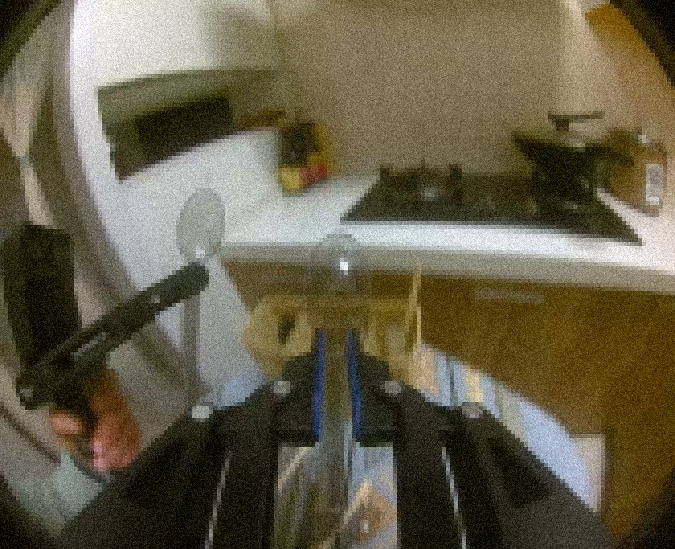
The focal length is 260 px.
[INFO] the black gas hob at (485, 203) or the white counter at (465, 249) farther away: The black gas hob
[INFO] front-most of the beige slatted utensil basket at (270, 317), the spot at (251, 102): The beige slatted utensil basket at (270, 317)
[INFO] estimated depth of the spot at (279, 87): 84 cm
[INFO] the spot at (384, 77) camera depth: 71 cm
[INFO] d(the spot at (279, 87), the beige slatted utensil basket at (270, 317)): 99 cm
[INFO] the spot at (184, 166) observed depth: 54 cm
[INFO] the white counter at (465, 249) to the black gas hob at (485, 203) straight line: 16 cm
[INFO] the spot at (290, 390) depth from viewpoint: 8 cm
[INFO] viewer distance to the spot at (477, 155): 74 cm
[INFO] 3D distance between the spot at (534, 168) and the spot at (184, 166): 91 cm
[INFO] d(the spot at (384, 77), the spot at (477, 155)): 43 cm
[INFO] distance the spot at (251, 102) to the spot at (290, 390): 123 cm
